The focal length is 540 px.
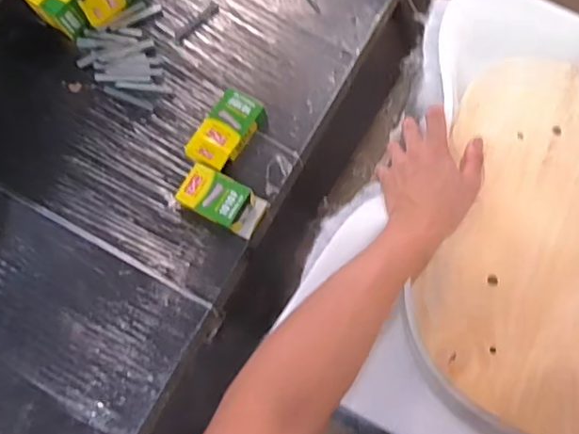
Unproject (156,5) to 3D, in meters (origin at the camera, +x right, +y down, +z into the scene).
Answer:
(-0.246, -0.407, 1.101)

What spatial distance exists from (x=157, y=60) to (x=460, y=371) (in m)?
0.810

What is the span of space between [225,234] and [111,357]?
0.892ft

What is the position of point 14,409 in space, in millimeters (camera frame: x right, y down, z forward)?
(-436, 313, 950)

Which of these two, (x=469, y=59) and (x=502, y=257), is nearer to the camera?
(x=502, y=257)

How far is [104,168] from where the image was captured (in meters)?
1.040

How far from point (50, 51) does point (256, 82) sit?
39.2 centimetres

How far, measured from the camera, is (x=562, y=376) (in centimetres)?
52.0

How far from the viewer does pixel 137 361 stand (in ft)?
3.068

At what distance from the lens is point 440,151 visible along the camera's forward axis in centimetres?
58.6

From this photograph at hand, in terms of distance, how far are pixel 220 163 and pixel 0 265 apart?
0.425 metres

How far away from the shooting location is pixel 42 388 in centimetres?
96.4

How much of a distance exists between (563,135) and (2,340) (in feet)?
3.119

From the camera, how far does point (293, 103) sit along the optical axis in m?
1.022

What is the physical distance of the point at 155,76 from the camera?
3.463 ft

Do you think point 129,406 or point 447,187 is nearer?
point 447,187

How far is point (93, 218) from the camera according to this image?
3.314 ft

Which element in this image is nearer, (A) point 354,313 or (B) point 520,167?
(A) point 354,313

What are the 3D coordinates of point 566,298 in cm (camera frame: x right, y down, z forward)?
(30.3, 8.9, 54.7)

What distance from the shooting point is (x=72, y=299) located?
0.994 m

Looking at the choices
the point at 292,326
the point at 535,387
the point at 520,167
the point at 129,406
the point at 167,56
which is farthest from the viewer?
the point at 167,56

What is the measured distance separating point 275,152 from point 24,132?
48.5cm

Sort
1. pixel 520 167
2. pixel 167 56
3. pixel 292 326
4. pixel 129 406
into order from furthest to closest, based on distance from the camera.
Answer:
pixel 167 56 > pixel 129 406 > pixel 520 167 > pixel 292 326
